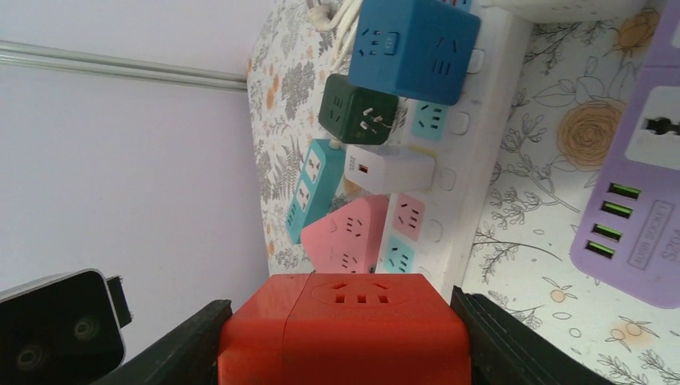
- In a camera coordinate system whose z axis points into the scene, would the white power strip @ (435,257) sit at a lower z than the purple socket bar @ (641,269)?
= no
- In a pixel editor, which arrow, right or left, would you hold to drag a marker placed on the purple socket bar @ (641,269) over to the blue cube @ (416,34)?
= left
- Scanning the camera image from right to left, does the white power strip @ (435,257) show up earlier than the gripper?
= yes
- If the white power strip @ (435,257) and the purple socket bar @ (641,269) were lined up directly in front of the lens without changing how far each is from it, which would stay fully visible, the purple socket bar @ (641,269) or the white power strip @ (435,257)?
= the purple socket bar
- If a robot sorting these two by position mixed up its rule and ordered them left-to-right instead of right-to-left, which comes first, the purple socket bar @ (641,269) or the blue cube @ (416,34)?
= the blue cube
